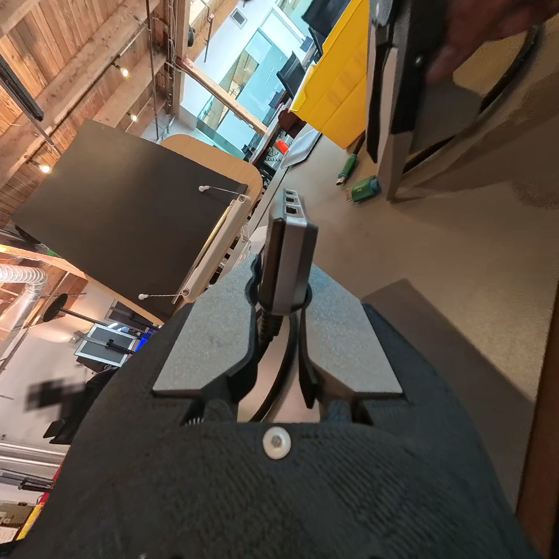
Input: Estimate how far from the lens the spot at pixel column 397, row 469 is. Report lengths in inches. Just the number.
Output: 1.8
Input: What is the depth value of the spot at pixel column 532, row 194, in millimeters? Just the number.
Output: 116
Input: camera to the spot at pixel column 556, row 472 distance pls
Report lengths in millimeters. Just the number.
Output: 74
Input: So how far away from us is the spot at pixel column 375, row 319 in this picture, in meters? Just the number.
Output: 0.087
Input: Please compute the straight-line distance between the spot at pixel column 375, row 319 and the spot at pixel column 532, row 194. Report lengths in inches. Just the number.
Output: 4.3
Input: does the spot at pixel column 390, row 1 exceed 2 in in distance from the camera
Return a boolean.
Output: true
